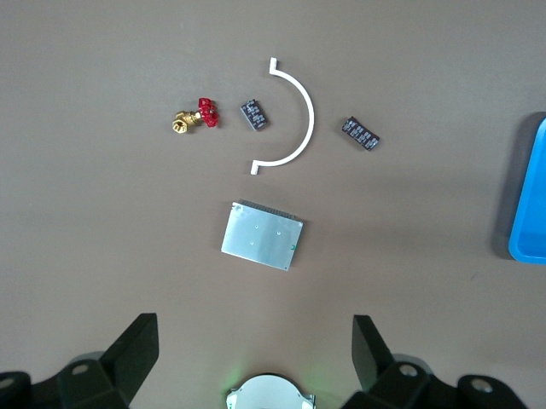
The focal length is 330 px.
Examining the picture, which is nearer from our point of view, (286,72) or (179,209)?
(286,72)

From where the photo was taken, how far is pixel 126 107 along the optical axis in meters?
0.60

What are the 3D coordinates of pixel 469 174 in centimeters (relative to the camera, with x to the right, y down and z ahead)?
(34.5, -6.0, 58.4)

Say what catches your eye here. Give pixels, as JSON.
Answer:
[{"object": "blue tray", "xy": [534, 197]}]

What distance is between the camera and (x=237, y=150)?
0.60 metres

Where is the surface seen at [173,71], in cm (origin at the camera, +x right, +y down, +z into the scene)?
(-18.0, -24.1, 57.8)

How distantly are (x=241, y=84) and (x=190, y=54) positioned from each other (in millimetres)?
101

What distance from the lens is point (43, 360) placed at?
74.4 cm

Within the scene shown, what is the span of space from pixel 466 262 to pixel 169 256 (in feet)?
1.89

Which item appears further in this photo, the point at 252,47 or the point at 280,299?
the point at 280,299

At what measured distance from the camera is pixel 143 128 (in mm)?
605

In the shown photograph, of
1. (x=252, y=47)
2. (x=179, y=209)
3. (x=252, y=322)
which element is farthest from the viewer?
(x=252, y=322)

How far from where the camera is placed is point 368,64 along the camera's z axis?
55.3 cm

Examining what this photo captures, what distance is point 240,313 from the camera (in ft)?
2.23

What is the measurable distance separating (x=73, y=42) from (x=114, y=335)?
23.10 inches

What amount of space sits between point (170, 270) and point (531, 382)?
0.77m

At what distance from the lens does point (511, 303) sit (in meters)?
0.64

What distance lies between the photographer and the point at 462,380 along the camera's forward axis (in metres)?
0.10
